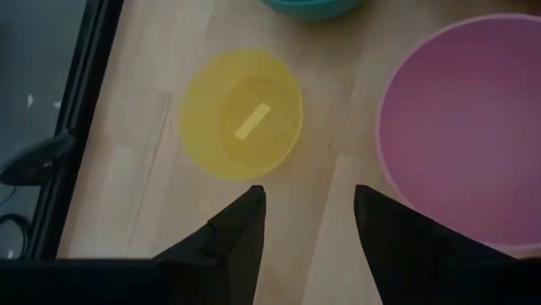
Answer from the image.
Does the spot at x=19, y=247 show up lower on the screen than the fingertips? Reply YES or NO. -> YES.
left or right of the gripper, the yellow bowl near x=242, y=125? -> left
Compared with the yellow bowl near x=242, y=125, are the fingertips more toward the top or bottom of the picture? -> Bottom.
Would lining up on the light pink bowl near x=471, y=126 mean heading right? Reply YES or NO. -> YES.
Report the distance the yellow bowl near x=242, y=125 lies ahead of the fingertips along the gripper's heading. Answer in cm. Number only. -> 19
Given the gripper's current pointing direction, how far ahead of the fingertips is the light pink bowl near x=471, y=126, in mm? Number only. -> 149
